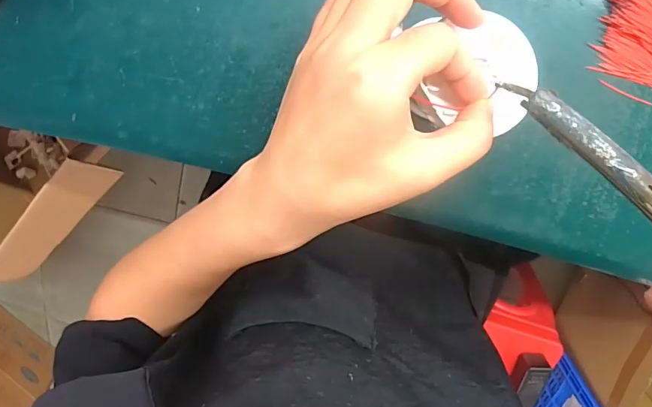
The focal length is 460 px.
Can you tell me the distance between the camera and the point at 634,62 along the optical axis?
10.49 inches

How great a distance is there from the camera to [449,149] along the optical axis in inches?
7.36

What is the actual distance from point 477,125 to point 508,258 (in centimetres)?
35.6

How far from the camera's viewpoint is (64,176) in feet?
2.15

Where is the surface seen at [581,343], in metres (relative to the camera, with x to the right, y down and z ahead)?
(0.632, 0.341, 0.982)

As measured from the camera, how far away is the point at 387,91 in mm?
162

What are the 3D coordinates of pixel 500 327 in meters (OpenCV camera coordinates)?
(0.323, 0.228, 0.794)

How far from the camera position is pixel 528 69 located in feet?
0.70

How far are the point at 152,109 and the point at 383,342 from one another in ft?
0.69

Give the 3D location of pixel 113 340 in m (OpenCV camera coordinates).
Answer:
(-0.135, 0.081, 0.257)

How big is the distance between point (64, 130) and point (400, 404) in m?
0.28

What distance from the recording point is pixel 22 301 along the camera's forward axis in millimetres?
1106

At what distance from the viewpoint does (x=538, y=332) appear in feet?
2.53

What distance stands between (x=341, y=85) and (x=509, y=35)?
0.10m

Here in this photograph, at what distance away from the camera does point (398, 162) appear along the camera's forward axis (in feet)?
0.60

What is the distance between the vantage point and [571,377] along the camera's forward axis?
0.96 m
